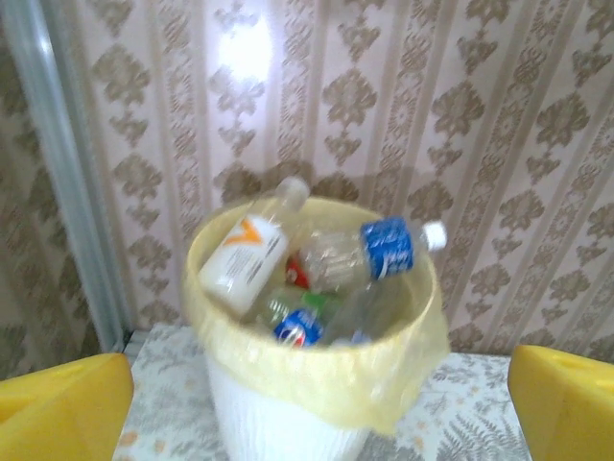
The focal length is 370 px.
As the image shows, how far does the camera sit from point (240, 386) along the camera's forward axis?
1.150 ft

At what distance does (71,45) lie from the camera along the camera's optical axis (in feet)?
1.42

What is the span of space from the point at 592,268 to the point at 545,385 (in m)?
0.68

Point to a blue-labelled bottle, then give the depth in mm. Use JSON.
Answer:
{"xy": [369, 252], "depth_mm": 397}

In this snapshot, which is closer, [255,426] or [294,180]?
[255,426]

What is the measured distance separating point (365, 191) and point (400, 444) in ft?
1.22

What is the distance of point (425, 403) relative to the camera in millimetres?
598

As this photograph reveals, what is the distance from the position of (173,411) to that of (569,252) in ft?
2.18

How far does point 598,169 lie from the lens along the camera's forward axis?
0.52 m

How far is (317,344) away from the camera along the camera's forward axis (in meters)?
0.39

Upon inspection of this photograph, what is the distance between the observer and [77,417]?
0.248ft

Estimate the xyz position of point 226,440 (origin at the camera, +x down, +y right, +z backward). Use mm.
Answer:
(264, -105, -468)

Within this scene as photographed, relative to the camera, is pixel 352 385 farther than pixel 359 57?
No

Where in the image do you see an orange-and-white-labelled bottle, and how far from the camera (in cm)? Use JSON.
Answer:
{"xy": [245, 264], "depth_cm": 38.4}

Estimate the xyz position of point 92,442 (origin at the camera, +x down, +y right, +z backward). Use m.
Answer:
(0.046, -0.047, -0.080)

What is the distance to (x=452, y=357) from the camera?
2.243ft

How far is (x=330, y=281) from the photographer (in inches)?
16.45

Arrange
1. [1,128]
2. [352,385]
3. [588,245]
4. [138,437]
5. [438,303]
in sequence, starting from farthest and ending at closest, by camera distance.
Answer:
[588,245] > [138,437] > [1,128] > [438,303] > [352,385]

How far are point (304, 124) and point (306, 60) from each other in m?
0.08
